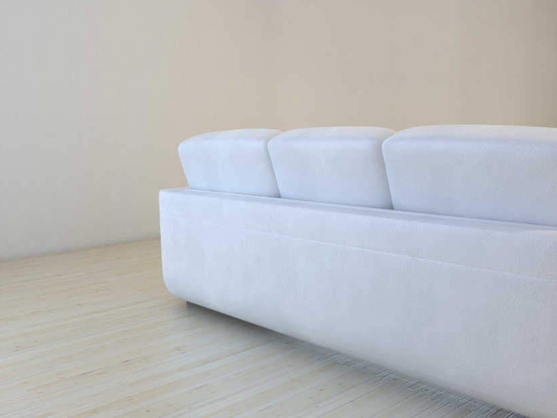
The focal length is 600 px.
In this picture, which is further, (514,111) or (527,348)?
(514,111)

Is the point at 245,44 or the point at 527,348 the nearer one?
the point at 527,348

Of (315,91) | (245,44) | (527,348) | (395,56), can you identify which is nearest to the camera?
(527,348)

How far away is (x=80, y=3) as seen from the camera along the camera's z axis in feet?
14.3

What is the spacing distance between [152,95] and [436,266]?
356cm

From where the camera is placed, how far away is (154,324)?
8.80 ft

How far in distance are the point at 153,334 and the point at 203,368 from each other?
18.6 inches

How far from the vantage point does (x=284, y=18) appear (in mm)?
5668

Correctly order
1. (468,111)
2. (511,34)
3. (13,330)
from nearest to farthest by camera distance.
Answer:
(13,330)
(468,111)
(511,34)

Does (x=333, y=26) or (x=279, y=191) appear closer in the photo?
(x=279, y=191)

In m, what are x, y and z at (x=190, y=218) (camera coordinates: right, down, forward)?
(-0.39, 0.04, 2.70)

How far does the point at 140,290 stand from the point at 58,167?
155 cm

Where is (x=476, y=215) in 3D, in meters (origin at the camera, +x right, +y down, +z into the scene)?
(0.60, 0.02, 1.78)

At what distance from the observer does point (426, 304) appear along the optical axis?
1.79m

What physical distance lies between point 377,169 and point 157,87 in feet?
10.6

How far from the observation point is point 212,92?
5.19 metres

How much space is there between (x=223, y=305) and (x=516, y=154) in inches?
57.3

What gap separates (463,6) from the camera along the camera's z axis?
7702 millimetres

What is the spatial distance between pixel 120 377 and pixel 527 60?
864cm

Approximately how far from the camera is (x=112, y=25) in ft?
14.9

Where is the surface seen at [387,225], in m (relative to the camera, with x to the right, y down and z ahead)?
(0.34, 0.05, 1.88)

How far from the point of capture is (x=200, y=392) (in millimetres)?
1958

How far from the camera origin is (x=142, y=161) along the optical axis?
15.8ft
